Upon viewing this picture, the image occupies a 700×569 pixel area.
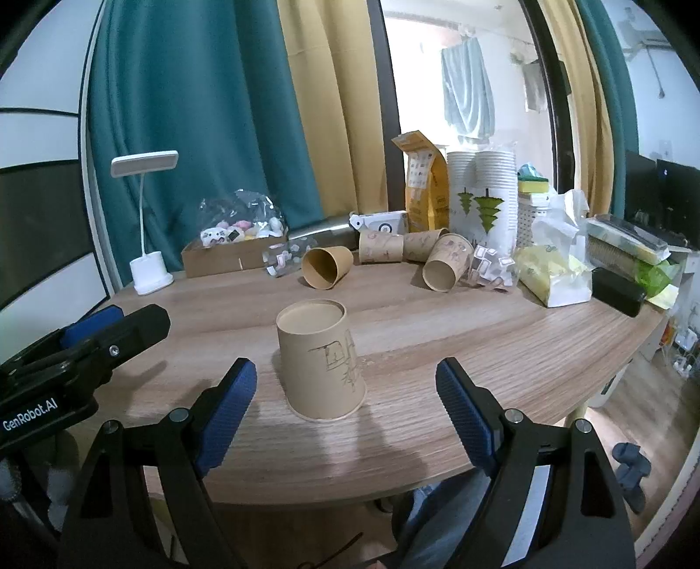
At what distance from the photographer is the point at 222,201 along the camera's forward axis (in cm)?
59.3

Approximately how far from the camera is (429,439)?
17.2 cm

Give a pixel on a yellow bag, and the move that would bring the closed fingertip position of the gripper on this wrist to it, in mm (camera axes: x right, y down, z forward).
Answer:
(422, 184), offset (157, -248, 381)

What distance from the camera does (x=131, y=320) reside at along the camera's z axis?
9.8 cm

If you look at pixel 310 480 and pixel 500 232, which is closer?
pixel 310 480

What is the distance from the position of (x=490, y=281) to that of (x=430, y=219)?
0.20 meters

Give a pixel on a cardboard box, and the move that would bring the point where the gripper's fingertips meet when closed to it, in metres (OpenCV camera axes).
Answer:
(232, 256), offset (-0.256, -0.106, 0.441)

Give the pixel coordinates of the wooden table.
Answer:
(481, 333)

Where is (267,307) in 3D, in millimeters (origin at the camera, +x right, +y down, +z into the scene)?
(-121, 31, 406)

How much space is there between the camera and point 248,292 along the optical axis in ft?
1.53

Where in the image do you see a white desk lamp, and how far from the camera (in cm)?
(151, 273), 52.5 cm

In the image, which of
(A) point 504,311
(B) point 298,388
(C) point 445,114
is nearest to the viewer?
(B) point 298,388

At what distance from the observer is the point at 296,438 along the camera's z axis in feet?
0.61

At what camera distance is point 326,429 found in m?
0.19

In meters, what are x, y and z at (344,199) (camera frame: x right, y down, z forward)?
(-0.004, -0.214, 0.631)

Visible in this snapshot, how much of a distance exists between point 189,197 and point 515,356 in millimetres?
746

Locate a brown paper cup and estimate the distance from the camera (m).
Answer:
[322, 359], 0.183 m

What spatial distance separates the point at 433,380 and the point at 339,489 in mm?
131

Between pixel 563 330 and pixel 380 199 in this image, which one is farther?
pixel 380 199

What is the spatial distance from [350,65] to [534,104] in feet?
5.77

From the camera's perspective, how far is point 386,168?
66.5 centimetres

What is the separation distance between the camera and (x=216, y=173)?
573 mm
